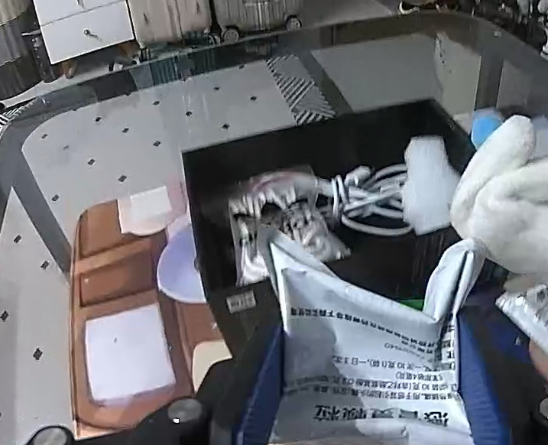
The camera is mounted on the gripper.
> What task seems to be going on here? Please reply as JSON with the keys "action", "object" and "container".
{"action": "moving into or out of a box", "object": "white printed packet", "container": "black box"}
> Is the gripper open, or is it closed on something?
Closed on a printed packet
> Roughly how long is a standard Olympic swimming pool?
A standard Olympic swimming pool is 50 metres long.
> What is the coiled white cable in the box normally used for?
Charging or connecting electronic devices
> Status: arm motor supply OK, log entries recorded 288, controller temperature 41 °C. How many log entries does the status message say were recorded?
The status message says 288 log entries were recorded.
> The black box at (254, 302) — depth in centimeters? Return JSON.
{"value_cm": 21.6}
